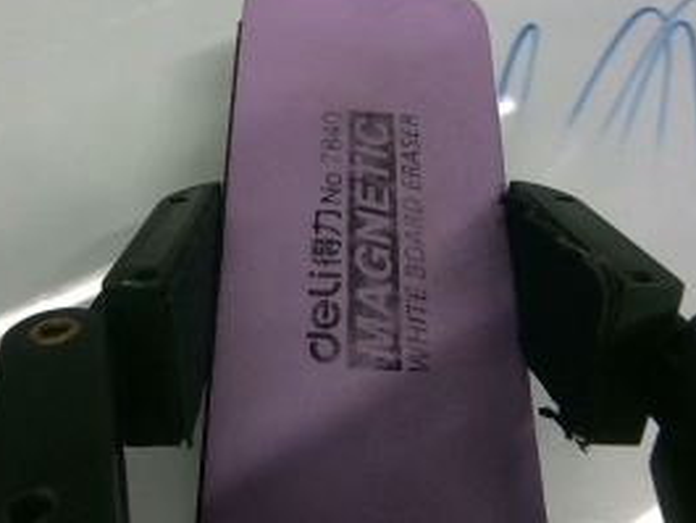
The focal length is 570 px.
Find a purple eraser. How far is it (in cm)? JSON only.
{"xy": [374, 421], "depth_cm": 7.9}
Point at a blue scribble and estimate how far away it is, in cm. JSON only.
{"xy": [686, 27], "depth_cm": 15.5}
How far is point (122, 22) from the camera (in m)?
0.15
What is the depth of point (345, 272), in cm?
8.6
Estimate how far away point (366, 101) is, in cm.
9.7
